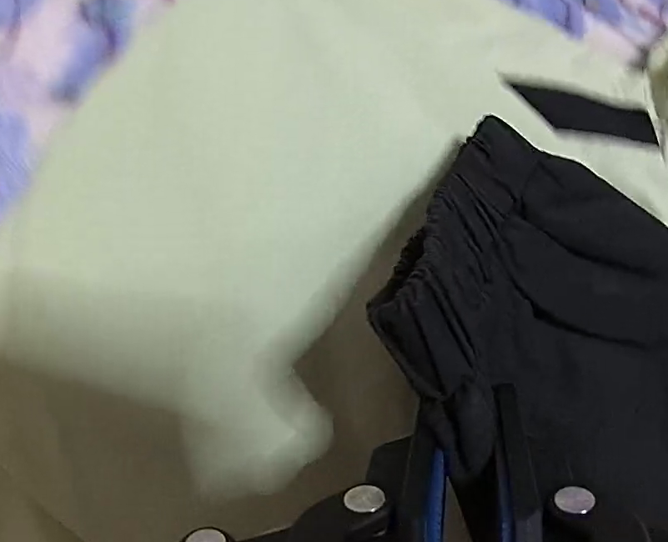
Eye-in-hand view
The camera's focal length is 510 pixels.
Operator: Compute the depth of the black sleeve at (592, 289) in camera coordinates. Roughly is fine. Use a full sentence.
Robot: Looking through the camera, the black sleeve at (592, 289) is about 156 mm away.
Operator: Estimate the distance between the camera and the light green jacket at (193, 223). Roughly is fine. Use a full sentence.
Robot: Judging by eye, the light green jacket at (193, 223) is 144 mm from the camera.
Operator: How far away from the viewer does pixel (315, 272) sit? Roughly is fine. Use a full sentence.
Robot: The distance from the camera to pixel (315, 272) is 149 mm.
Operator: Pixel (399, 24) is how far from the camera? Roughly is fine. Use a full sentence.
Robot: In camera coordinates, pixel (399, 24) has a depth of 186 mm.
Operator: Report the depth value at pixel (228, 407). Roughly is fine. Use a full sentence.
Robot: In this image, the depth of pixel (228, 407) is roughly 134 mm.
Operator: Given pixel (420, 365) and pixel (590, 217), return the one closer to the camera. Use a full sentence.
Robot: Out of pixel (420, 365) and pixel (590, 217), closest to the camera is pixel (420, 365).
